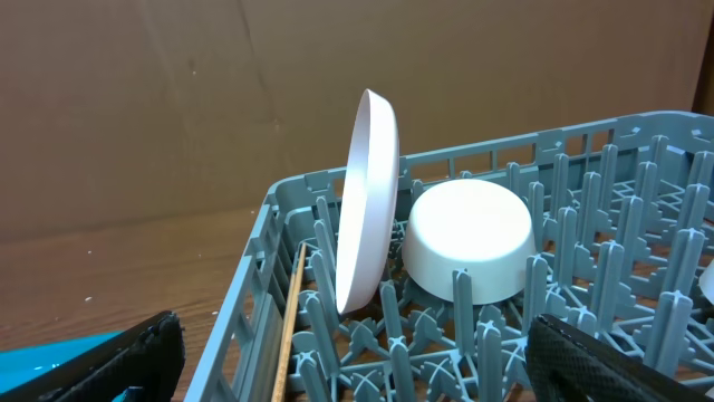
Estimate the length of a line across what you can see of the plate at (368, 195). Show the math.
Real size: about 15.2 cm
Edges: (357, 308), (380, 96)
Size in the image = sqrt((380 - 357)^2 + (308 - 96)^2) = 213 px
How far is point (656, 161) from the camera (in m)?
0.42
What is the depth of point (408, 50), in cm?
54.4
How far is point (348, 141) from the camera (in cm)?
60.7
